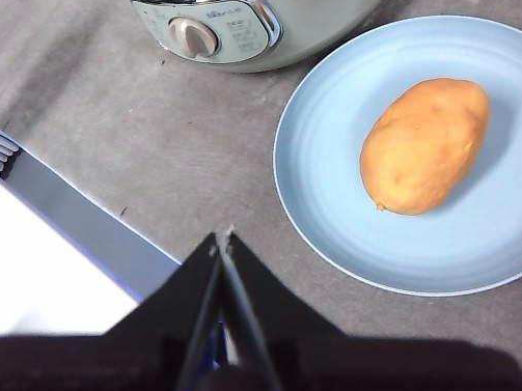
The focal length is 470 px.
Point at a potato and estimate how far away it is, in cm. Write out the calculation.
Location: (426, 144)
Edges: (374, 203), (477, 83)
Apparent span = sqrt((477 - 374)**2 + (203 - 83)**2) = 158 px
Actual span ~ 9.4 cm
Distance from the camera = focal length * actual span / apparent span = 470 * 9.4 / 158 = 28.0 cm
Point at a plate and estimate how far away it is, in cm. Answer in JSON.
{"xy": [318, 187], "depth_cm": 34.8}
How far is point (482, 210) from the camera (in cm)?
29.6
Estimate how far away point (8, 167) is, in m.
1.644
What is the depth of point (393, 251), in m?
0.308
